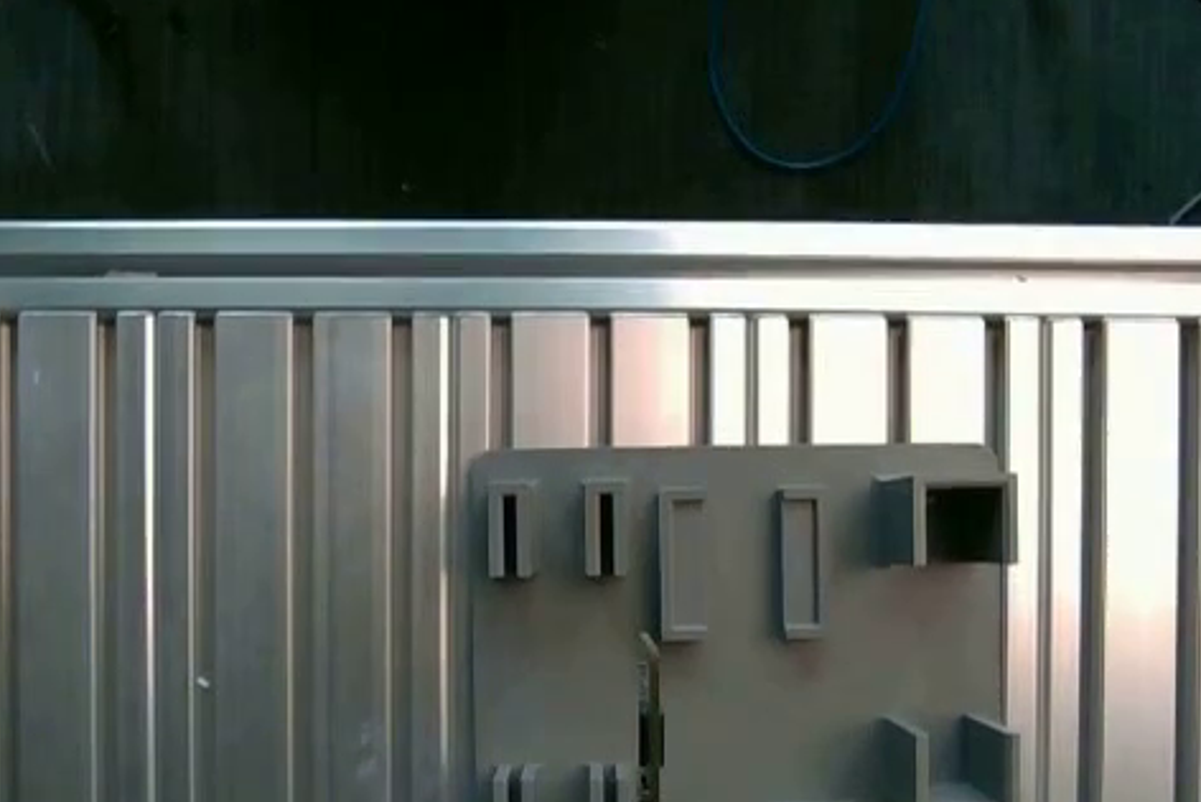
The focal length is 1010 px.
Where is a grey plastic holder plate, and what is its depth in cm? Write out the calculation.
Location: (741, 553)
Edge pixels: (476, 722), (1000, 717)
Apparent size = sqrt((1000 - 476)^2 + (722 - 717)^2) = 524 px
Physical size: about 20.6 cm
Distance = focal length * physical size / apparent size = 1010 * 20.6 / 524 = 39.7 cm
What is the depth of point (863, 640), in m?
0.40
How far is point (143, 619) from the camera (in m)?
0.40
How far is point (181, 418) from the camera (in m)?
0.40
